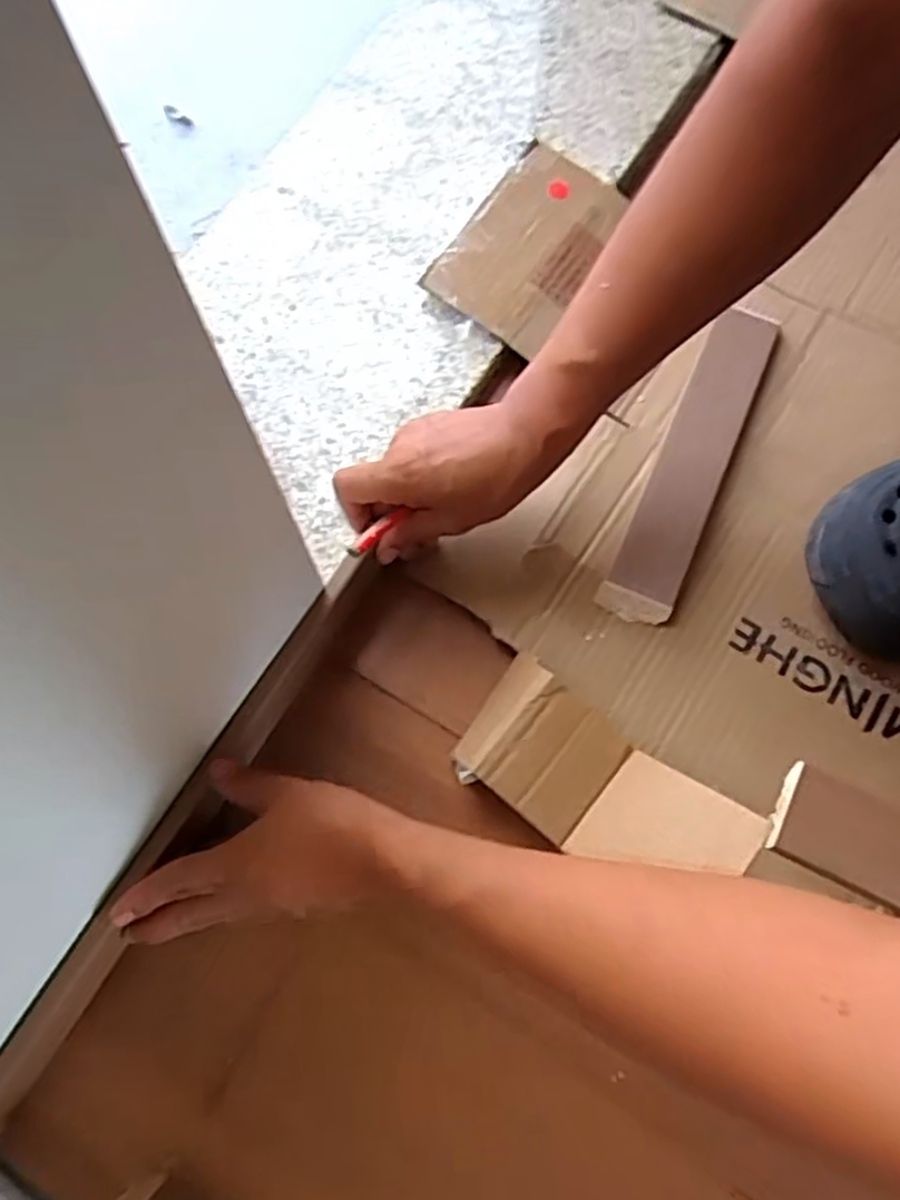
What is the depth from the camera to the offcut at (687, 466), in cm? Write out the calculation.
Opposite edges: (757, 314), (627, 621)
Actual span parallel to the image plane ≈ 24.2 cm
Apparent span = √((757 − 627)² + (621 − 314)²) = 333 px
Focal length ≈ 780 px
Depth = focal length × actual span / apparent span = 780 × 24.2 / 333 = 56.7 cm
